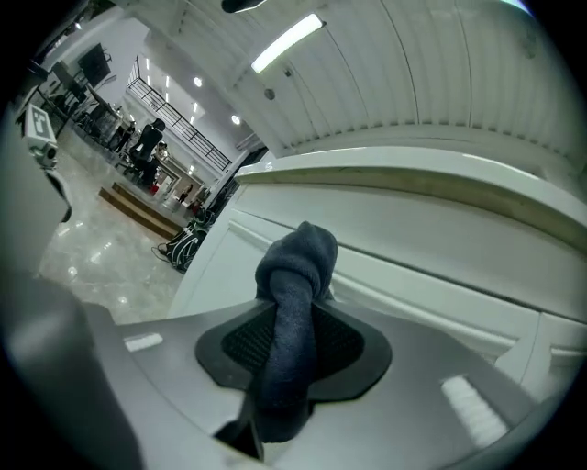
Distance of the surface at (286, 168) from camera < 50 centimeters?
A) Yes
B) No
A) Yes
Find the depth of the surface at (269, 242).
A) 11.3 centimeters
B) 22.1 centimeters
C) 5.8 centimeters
B) 22.1 centimeters
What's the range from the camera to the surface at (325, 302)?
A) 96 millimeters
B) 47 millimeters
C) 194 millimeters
A) 96 millimeters
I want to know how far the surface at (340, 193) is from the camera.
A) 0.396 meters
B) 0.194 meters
B) 0.194 meters
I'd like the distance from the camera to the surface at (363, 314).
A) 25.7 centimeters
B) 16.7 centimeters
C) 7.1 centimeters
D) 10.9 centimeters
C) 7.1 centimeters
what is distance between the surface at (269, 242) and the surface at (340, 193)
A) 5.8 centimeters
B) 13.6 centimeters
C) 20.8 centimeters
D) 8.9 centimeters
B) 13.6 centimeters
